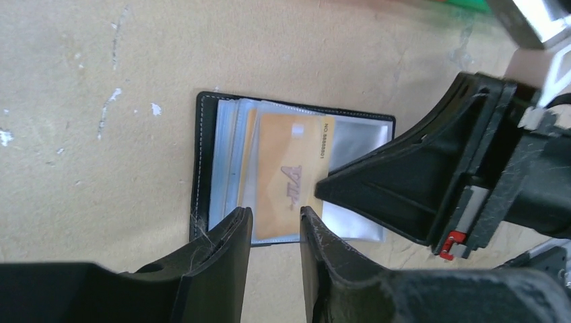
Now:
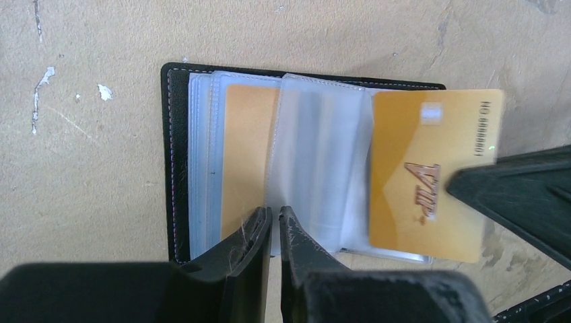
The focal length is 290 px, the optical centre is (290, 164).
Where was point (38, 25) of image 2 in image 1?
[113, 57]
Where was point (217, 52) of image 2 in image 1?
[240, 84]
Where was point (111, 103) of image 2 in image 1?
[159, 118]
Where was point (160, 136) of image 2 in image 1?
[193, 144]
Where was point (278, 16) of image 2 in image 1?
[284, 61]
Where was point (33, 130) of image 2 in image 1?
[98, 135]
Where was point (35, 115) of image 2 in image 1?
[102, 124]
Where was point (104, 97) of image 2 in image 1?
[155, 113]
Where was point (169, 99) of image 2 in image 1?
[201, 118]
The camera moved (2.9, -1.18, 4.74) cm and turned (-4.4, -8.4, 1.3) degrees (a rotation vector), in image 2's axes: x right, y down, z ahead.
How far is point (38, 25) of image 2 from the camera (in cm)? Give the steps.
In image 1: (113, 57)
Lens distortion: small
Without the rotation = (113, 57) rotated by (4.4, 8.4, -1.3) degrees = (160, 44)
Parallax in x = 160 − 38 = 122 px
Pixels from centre = 160 − 290 = -130 px
Depth = (focal length × move right − pixels from centre × move ahead) ÷ parallax = (290 × 2.9 − (-130) × 4.74) ÷ 122 = (841 − (-616.2)) ÷ 122 = 1457.2 ÷ 122 = 11.9 cm
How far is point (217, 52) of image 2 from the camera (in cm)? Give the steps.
In image 1: (240, 84)
Lens distortion: small
Without the rotation = (240, 84) rotated by (4.4, 8.4, -1.3) degrees = (280, 62)
Parallax in x = 280 − 217 = 63 px
Pixels from centre = 280 − 290 = -10 px
Depth = (focal length × move right − pixels from centre × move ahead) ÷ parallax = (290 × 2.9 − (-10) × 4.74) ÷ 63 = (841 − (-47.4)) ÷ 63 = 888.4 ÷ 63 = 14.1 cm
